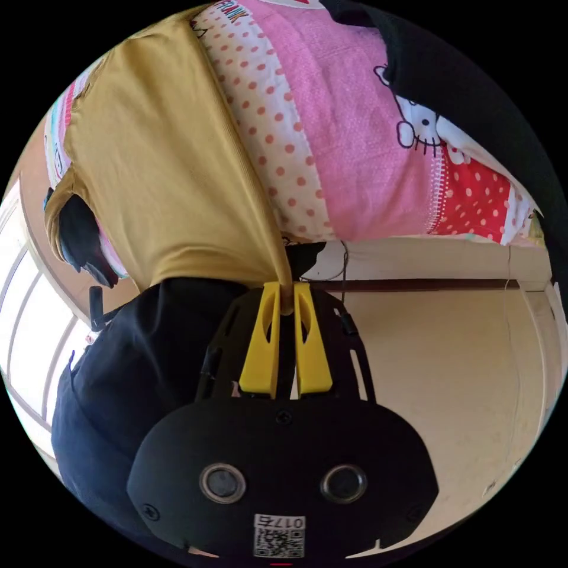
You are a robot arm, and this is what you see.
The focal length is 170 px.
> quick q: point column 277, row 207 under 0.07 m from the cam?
No.
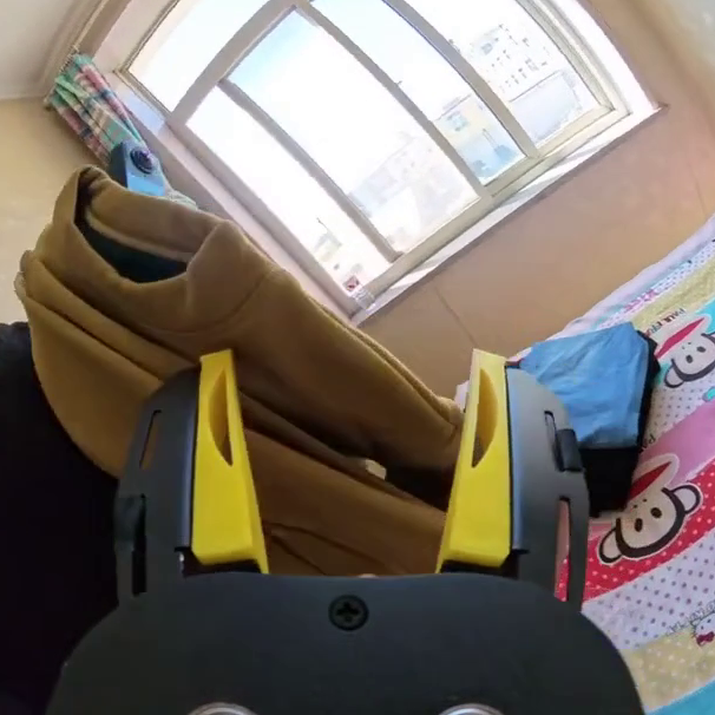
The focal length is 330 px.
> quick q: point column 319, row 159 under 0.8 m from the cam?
No.
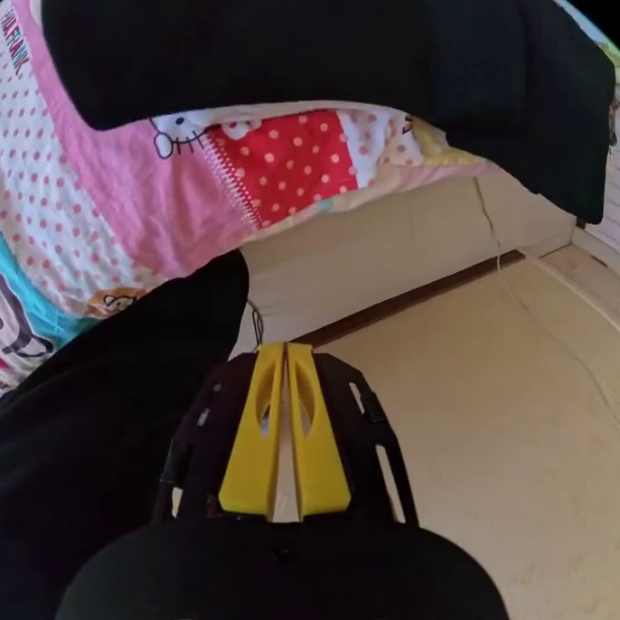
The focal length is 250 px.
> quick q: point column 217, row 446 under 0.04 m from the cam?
No.
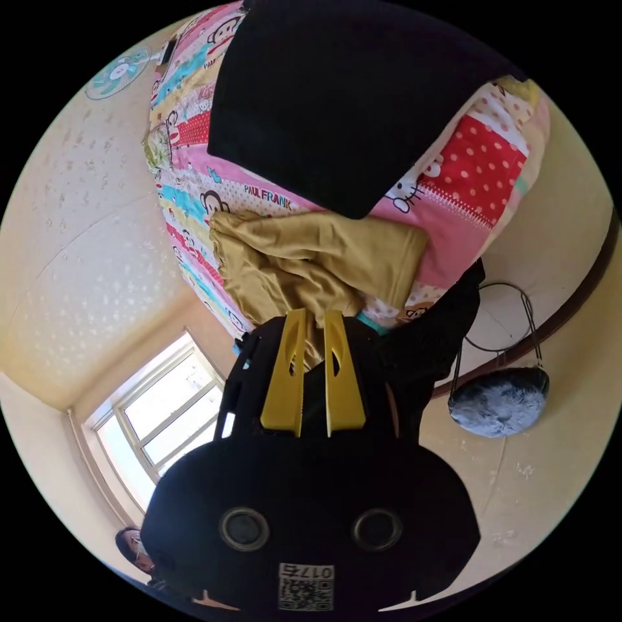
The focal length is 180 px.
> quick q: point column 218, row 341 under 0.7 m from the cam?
No.
